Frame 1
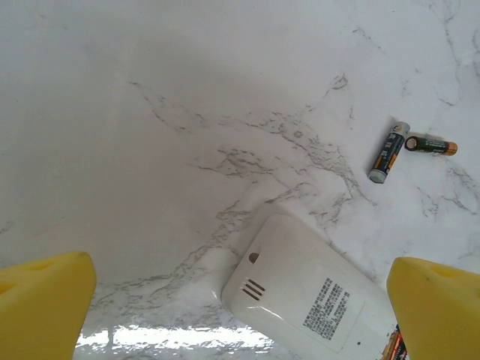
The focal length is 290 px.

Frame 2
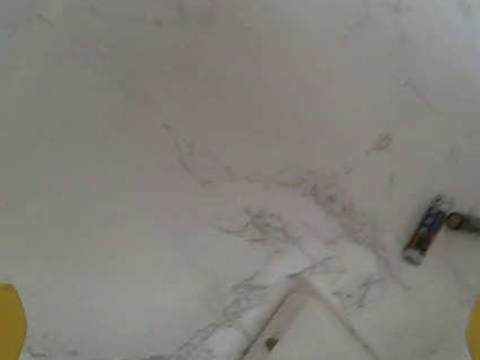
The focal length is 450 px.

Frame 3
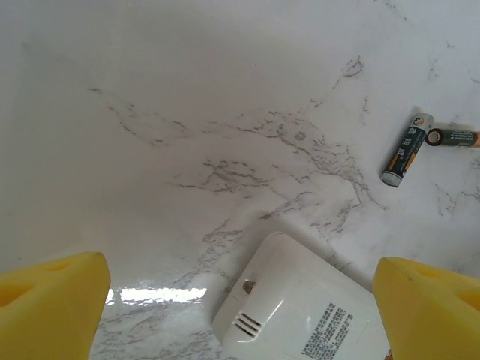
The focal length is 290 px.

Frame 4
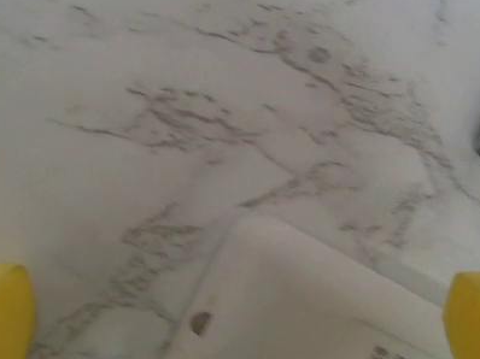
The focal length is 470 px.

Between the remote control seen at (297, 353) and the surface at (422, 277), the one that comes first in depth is the remote control seen at (297, 353).
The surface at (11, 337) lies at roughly 4 inches from the camera.
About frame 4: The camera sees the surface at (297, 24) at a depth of 4 inches.
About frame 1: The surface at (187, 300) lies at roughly 5 inches from the camera.
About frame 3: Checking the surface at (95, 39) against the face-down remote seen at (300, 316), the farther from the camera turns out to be the face-down remote seen at (300, 316).
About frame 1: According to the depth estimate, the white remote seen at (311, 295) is 6 inches from the camera.
